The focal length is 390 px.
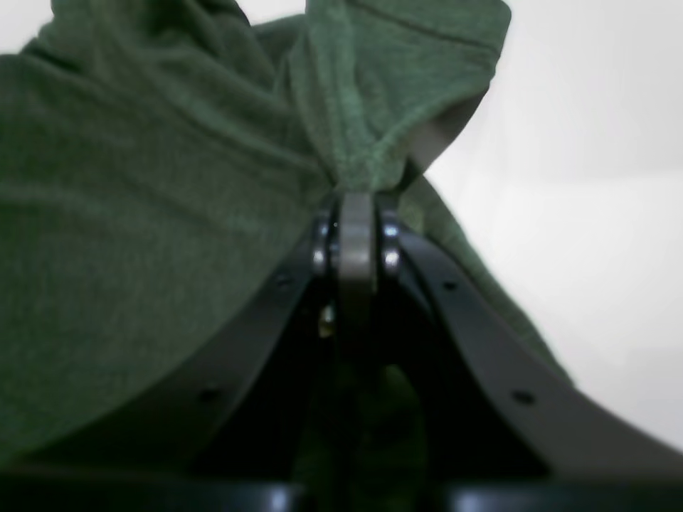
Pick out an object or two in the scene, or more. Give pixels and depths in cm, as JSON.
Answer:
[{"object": "t-shirt", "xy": [86, 214], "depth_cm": 17.7}]

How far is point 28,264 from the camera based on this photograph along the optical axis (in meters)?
0.191

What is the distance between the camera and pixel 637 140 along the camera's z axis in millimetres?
170

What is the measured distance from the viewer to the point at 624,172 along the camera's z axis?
17.0 cm

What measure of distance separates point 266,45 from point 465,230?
119 mm

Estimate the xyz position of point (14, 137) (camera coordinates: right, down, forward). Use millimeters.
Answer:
(-141, -51, 177)

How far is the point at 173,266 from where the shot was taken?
0.173 metres

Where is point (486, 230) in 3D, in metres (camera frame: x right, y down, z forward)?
(0.067, -0.012, 0.174)

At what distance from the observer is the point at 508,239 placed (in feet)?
0.569

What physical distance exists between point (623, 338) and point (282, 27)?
207mm

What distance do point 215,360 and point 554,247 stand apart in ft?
0.526

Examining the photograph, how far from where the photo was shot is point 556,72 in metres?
0.174

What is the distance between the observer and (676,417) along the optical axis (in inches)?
6.51

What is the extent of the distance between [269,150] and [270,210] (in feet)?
0.081

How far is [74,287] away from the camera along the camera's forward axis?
186mm
